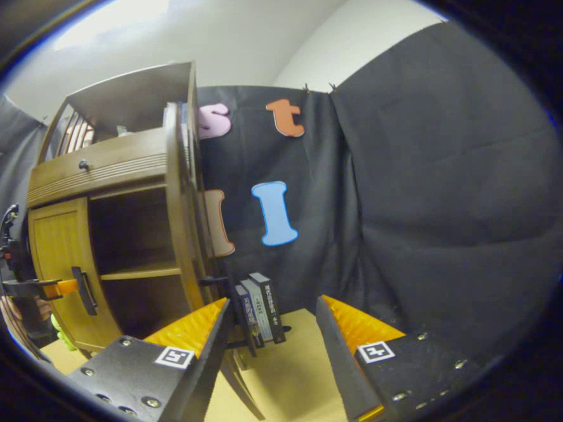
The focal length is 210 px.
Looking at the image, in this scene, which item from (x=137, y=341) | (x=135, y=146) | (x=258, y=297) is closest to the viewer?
(x=137, y=341)

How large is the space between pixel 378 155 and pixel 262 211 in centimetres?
62.9

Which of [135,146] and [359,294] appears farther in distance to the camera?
[359,294]

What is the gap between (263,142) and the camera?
3.097 feet

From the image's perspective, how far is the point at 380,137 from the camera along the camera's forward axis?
85.2 cm

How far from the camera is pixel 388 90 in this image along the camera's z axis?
74.7cm

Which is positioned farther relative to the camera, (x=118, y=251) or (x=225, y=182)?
(x=225, y=182)

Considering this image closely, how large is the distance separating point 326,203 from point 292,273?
1.298 ft

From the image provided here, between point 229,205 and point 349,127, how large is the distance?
82.5 centimetres

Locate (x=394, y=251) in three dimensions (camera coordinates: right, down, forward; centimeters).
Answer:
(50.5, 19.9, 79.3)

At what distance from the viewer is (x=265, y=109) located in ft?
3.293

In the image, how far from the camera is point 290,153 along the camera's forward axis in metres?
0.983

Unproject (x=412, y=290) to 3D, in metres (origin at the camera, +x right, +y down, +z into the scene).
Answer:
(0.573, 0.382, 0.684)

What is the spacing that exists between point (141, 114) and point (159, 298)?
92.4cm

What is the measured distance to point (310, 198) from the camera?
94.8 cm

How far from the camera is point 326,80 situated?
1.287 m

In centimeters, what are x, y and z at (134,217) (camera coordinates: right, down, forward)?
(-54.4, 2.5, 61.3)

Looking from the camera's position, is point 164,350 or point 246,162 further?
point 246,162

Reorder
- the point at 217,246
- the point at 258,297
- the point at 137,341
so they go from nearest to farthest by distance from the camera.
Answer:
the point at 137,341
the point at 258,297
the point at 217,246

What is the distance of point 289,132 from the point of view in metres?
0.993

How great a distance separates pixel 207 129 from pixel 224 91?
37.3 centimetres

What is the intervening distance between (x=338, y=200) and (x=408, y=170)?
1.254ft

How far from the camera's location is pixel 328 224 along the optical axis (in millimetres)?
923
